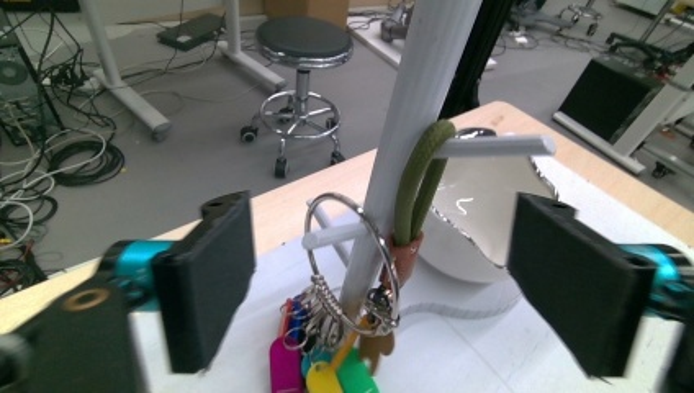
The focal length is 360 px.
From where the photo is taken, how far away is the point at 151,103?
1.513 meters

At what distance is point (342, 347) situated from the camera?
24.3 cm

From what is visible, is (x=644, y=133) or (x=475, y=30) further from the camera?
(x=644, y=133)

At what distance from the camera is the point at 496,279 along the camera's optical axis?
0.925 feet

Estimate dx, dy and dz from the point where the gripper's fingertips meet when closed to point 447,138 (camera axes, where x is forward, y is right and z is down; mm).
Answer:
(24, 29, -30)

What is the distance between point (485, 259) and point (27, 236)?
49.52 inches

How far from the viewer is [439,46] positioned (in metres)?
0.117

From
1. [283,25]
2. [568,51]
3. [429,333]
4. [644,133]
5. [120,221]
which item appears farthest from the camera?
[568,51]

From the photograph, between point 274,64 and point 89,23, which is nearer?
point 89,23

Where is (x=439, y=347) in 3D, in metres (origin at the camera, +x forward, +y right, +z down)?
(0.286, 0.074, 0.122)

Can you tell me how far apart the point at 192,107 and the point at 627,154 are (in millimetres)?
2047

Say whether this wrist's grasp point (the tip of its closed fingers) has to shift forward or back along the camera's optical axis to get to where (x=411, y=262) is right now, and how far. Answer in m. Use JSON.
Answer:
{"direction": "forward", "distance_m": 0.071}

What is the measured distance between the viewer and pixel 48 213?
1.061 metres

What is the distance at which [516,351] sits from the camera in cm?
29.3

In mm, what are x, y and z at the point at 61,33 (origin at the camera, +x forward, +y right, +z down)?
(1738, -1410, -802)

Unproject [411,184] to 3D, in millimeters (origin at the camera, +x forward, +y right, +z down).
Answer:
(147, 26, -5)

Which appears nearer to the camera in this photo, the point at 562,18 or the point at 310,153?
the point at 310,153

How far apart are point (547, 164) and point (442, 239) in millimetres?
314

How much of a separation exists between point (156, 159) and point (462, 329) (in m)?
1.296

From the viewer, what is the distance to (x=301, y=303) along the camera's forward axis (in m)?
0.265

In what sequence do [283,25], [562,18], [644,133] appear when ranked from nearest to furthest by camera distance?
1. [283,25]
2. [644,133]
3. [562,18]

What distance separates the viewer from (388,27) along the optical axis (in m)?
2.224

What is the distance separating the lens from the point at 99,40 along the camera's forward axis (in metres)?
1.321

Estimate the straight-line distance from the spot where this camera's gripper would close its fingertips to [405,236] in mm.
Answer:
60

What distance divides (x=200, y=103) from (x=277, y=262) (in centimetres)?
145.6

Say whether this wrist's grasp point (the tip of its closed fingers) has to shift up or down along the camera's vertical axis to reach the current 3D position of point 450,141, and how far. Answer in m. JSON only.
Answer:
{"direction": "up", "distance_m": 0.028}

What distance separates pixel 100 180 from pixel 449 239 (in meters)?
1.295
